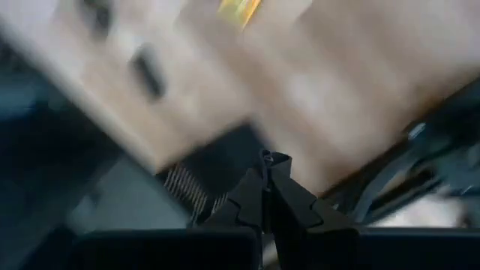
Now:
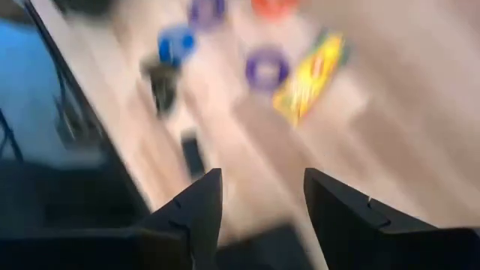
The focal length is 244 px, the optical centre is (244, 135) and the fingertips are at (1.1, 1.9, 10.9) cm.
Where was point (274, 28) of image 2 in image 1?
out of view
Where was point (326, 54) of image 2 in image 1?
out of view
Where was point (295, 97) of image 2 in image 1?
[238, 4]
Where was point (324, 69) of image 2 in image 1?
out of view
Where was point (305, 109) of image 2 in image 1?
[250, 13]
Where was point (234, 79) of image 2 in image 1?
out of view
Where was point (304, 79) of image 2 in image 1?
out of view
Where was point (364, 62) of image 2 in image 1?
out of view
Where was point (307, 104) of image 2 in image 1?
[252, 9]
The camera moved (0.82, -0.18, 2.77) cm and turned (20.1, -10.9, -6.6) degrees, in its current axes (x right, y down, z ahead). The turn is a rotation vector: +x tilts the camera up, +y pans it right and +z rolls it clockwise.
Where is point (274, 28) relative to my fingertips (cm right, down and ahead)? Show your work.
In image 1: out of view, so can't triangulate
Depth by eye ≈ 29.5 cm
Right of the camera ≈ 3.6 cm
Down from the camera ≈ -13.1 cm
From the fingertips = (right, down, depth) − fingertips = (3.6, -13.1, 29.5) − (1.1, 1.9, 10.9) = (2.5, -15.0, 18.6) cm
Is that point where the fingertips would close? no
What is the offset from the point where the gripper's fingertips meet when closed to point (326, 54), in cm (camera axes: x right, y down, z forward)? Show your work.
In image 1: out of view, so can't triangulate
Depth by eye ≈ 26.0 cm
Right of the camera = (x − centre x) × depth / focal length = (326 − 244) × 26.0 / 244 = 8.7 cm
Down from the camera = (y − centre y) × depth / focal length = (54 − 135) × 26.0 / 244 = -8.6 cm
From the fingertips = (right, down, depth) − fingertips = (8.7, -8.6, 26.0) − (1.1, 1.9, 10.9) = (7.6, -10.5, 15.1) cm
Is that point where the fingertips would close? no
